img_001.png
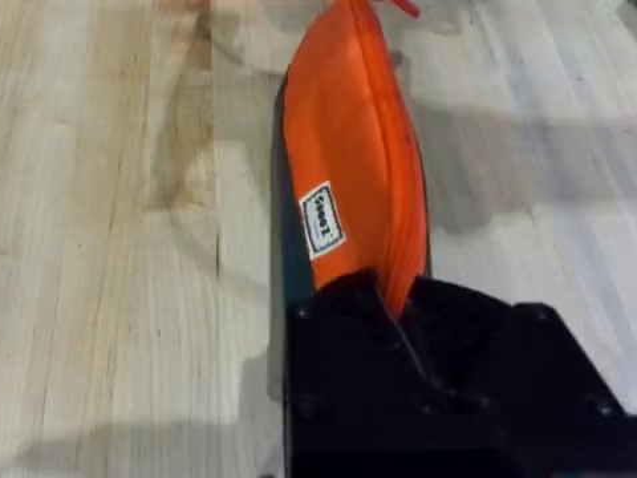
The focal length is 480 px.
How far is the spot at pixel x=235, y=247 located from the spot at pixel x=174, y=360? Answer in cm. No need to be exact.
~8 cm
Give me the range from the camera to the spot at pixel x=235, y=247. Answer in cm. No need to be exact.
~30 cm
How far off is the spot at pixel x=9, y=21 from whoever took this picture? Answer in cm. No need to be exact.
~35 cm
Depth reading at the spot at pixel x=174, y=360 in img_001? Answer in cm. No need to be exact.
~26 cm
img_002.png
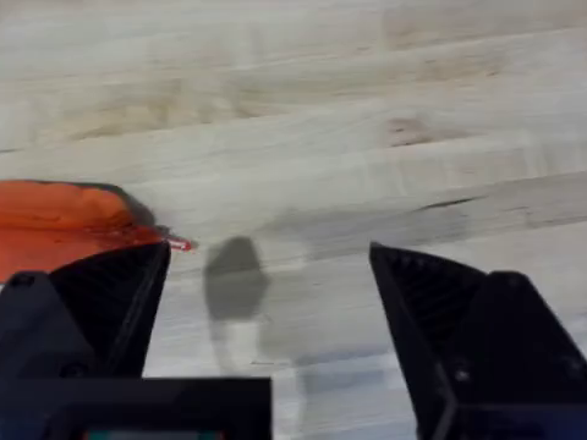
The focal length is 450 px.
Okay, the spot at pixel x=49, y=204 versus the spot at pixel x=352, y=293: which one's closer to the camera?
the spot at pixel x=49, y=204
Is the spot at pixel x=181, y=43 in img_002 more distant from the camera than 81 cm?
no
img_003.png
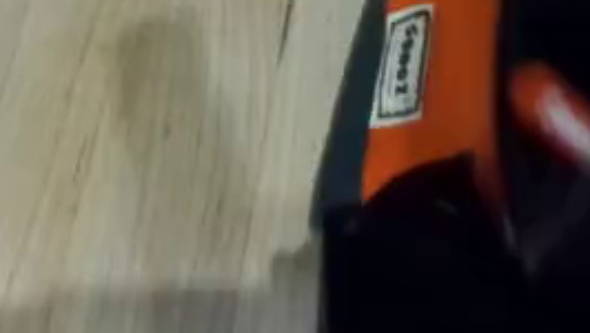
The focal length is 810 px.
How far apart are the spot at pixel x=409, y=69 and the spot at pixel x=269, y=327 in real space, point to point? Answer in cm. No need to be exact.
~10 cm
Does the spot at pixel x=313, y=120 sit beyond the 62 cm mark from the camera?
no
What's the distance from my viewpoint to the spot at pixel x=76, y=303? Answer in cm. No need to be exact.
~26 cm
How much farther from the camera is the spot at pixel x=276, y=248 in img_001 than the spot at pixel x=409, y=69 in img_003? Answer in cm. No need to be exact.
9 cm
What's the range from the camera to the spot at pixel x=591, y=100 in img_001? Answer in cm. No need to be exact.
~40 cm
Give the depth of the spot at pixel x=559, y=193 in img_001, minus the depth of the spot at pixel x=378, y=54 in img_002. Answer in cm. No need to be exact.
-7 cm
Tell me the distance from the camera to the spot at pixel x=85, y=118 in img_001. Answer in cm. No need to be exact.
~32 cm
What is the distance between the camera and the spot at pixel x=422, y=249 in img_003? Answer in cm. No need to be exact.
~15 cm
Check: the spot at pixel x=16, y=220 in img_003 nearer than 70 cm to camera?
yes
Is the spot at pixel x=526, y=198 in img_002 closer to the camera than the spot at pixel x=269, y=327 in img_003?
no
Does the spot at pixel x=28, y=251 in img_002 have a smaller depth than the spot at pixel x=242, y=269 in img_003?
no
